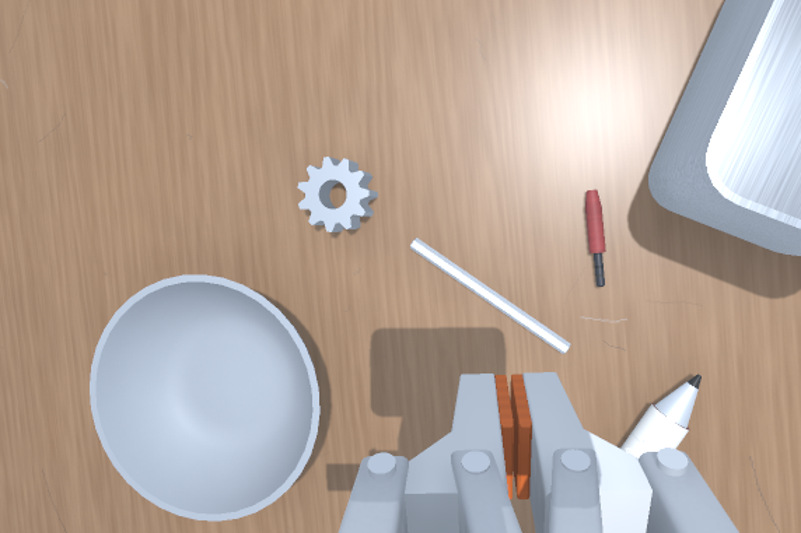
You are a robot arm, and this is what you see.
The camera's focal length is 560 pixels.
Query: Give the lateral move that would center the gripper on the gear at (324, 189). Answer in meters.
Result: Something like 0.066 m left.
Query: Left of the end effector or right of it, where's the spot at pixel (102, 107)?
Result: I'd say left.
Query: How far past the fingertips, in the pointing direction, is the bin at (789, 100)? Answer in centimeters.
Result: 12.8 cm along the approach axis.
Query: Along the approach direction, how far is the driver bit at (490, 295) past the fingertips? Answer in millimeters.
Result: 113 mm in the pointing direction.
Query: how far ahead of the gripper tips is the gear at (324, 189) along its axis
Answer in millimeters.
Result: 135 mm forward.
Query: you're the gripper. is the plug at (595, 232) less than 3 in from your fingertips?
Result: Nope
